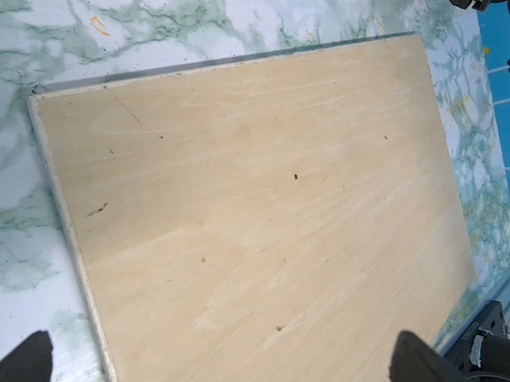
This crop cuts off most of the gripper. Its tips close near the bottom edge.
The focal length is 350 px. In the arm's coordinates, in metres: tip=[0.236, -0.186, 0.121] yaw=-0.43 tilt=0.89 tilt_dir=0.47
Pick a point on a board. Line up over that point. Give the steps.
Board: at (255, 185)
Going straight down, the gripper lands at: (89, 292)
Offset right in the picture ≈ 0.114 m
Offset up in the picture ≈ 0.057 m
Picture right, in the arm's axes = (cos(yaw), sin(yaw)) = (cos(-0.43), sin(-0.43)) = (0.909, -0.417)
Picture up, in the arm's axes = (-sin(yaw), cos(yaw)) = (0.417, 0.909)
Move = offset right · picture right + offset up · picture up = 0.114 · (0.909, -0.417) + 0.057 · (0.417, 0.909) = (0.127, 0.004) m
New position = tip + move = (0.236, -0.186) + (0.127, 0.004) = (0.363, -0.182) m
Distance to move = √(0.127² + 0.004²) = 0.127 m
Lined up before the move (within 0.02 m)? 0.127 ≥ 0.02, so no
